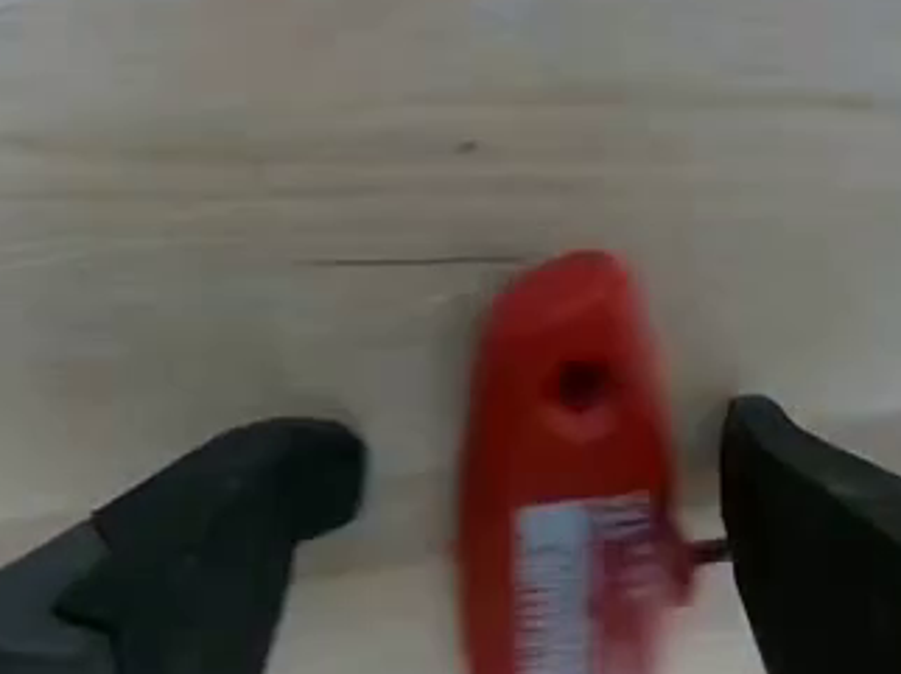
The side offset from the fingertips to the handle at [566, 513] works out to 0.2 inches to the right.
